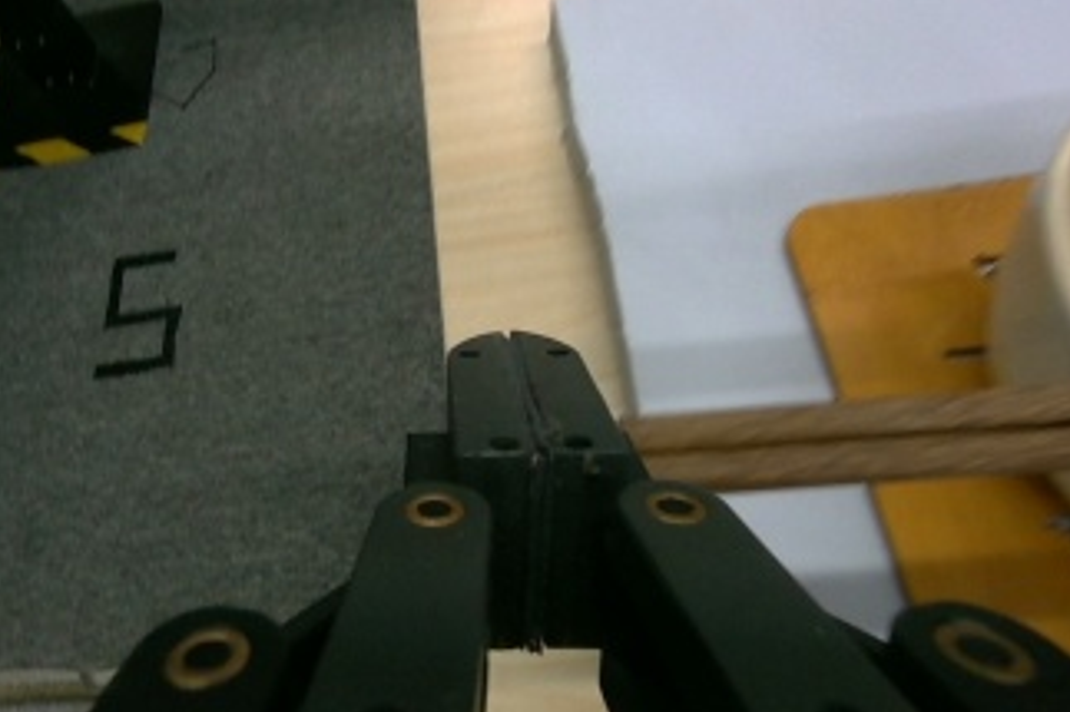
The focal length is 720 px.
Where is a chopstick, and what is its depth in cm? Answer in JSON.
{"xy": [1008, 432], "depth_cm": 11.1}
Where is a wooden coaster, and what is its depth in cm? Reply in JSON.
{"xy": [892, 250], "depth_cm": 20.5}
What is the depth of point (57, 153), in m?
1.20
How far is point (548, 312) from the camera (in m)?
0.24
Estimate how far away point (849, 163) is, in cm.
22.4
